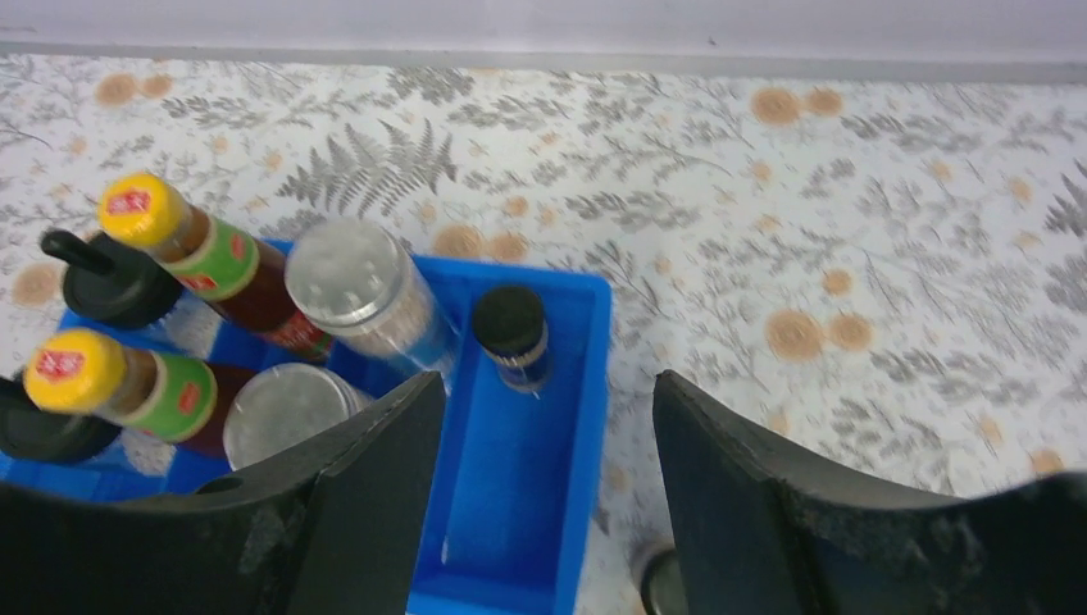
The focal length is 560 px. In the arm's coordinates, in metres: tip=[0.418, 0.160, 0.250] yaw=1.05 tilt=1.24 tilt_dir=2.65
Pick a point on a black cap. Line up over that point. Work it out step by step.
Black cap: at (122, 291)
Spot straight below the gripper: (573, 453)
Offset right in the picture ≈ -0.260 m
Offset up in the picture ≈ 0.090 m
Picture right, in the arm's axes = (cos(yaw), sin(yaw)) = (cos(1.05), sin(1.05)) = (0.498, 0.867)
Picture up, in the arm's axes = (-sin(yaw), cos(yaw)) = (-0.867, 0.498)
Move = offset right × picture right + offset up × picture up = -0.260 × (0.498, 0.867) + 0.090 × (-0.867, 0.498) = (-0.208, -0.181) m
New position = tip + move = (0.418, 0.160) + (-0.208, -0.181) = (0.210, -0.021) m
Distance to move = √((-0.208)² + (-0.181)²) = 0.276 m
Lined up to begin with (within 0.02 m)? 0.276 ≥ 0.02, so no
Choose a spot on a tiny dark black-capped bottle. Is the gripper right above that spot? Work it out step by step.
Tiny dark black-capped bottle: at (508, 314)
Spot straight below the gripper: (573, 453)
Offset right in the picture ≈ -0.033 m
Offset up in the picture ≈ 0.071 m
Picture right, in the arm's axes = (cos(yaw), sin(yaw)) = (cos(1.05), sin(1.05)) = (0.498, 0.867)
Picture up, in the arm's axes = (-sin(yaw), cos(yaw)) = (-0.867, 0.498)
Move = offset right × picture right + offset up × picture up = -0.033 × (0.498, 0.867) + 0.071 × (-0.867, 0.498) = (-0.078, 0.007) m
New position = tip + move = (0.418, 0.160) + (-0.078, 0.007) = (0.340, 0.167) m
Distance to move = √((-0.078)² + 0.007²) = 0.078 m
Lined up (within 0.02 m)? 0.078 ≥ 0.02, so no
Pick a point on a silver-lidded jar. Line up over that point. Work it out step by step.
Silver-lidded jar: at (356, 285)
Spot straight below the gripper: (573, 453)
Offset right in the picture ≈ -0.099 m
Offset up in the picture ≈ 0.071 m
Picture right, in the arm's axes = (cos(yaw), sin(yaw)) = (cos(1.05), sin(1.05)) = (0.498, 0.867)
Picture up, in the arm's axes = (-sin(yaw), cos(yaw)) = (-0.867, 0.498)
Move = offset right × picture right + offset up × picture up = -0.099 × (0.498, 0.867) + 0.071 × (-0.867, 0.498) = (-0.111, -0.050) m
New position = tip + move = (0.418, 0.160) + (-0.111, -0.050) = (0.307, 0.110) m
Distance to move = √((-0.111)² + (-0.050)²) = 0.122 m
Lined up to begin with (within 0.02 m)? 0.122 ≥ 0.02, so no
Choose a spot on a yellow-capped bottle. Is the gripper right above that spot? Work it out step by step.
Yellow-capped bottle: at (224, 263)
Spot straight below the gripper: (573, 453)
Offset right in the picture ≈ -0.173 m
Offset up in the picture ≈ 0.088 m
Picture right, in the arm's axes = (cos(yaw), sin(yaw)) = (cos(1.05), sin(1.05)) = (0.498, 0.867)
Picture up, in the arm's axes = (-sin(yaw), cos(yaw)) = (-0.867, 0.498)
Move = offset right × picture right + offset up × picture up = -0.173 × (0.498, 0.867) + 0.088 × (-0.867, 0.498) = (-0.162, -0.106) m
New position = tip + move = (0.418, 0.160) + (-0.162, -0.106) = (0.256, 0.054) m
Distance to move = √((-0.162)² + (-0.106)²) = 0.194 m
Lined up (within 0.02 m)? 0.194 ≥ 0.02, so no
